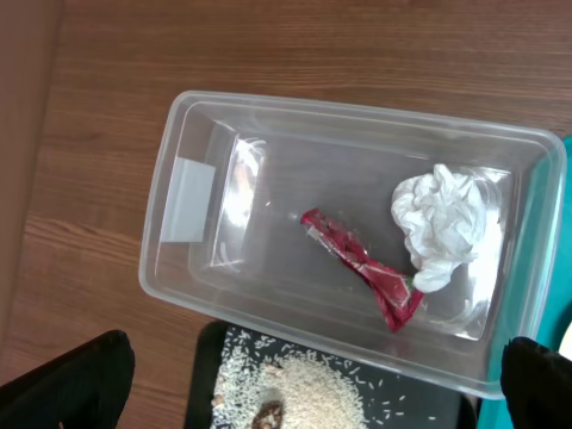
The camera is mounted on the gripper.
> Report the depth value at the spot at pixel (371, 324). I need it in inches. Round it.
Maybe 15 inches.
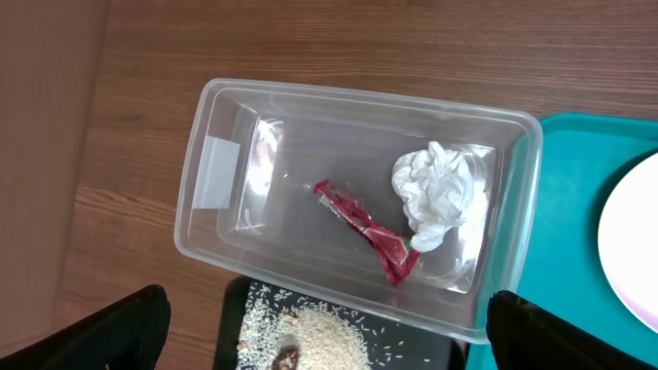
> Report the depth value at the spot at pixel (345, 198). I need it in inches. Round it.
Maybe 15 inches.
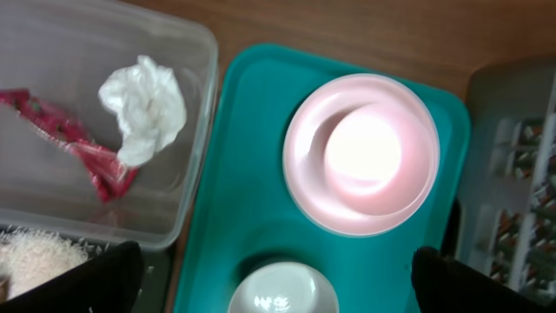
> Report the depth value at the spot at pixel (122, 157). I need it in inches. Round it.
Maybe 11 inches.
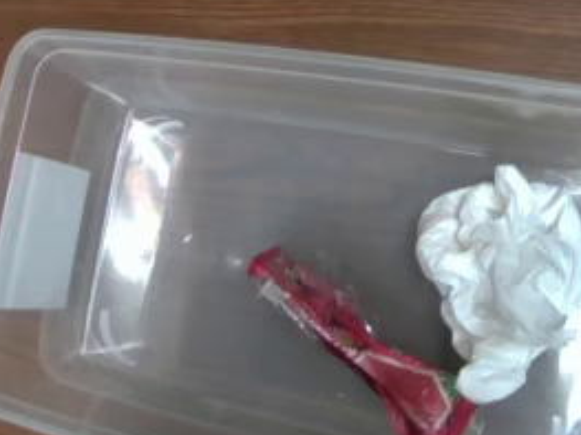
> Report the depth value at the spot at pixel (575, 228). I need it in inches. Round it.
Maybe 13 inches.
